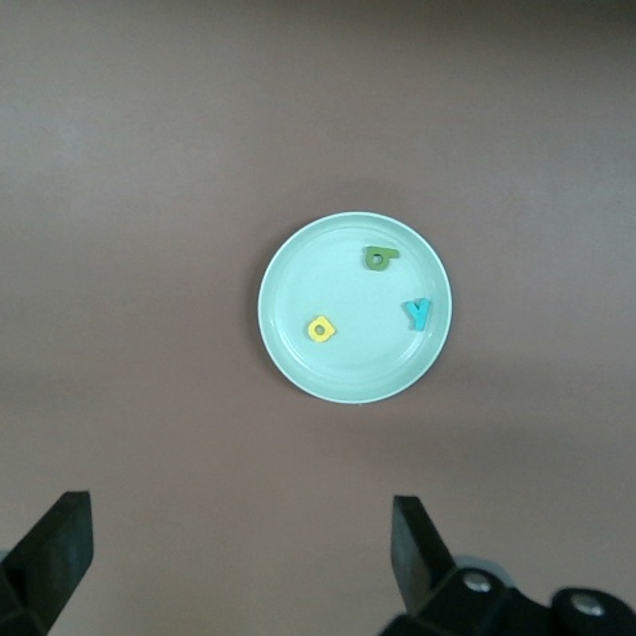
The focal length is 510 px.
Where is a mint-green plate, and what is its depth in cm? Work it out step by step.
Pixel: (317, 277)
Endpoints: (259, 308), (451, 308)
Span in the image = 451 - 259 = 192 px
Actual span ~ 19.8 cm
Distance = focal length * actual span / span in the image = 510 * 19.8 / 192 = 52.6 cm
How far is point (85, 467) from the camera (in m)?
0.58
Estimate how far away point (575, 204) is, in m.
0.53
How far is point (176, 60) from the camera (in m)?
0.51
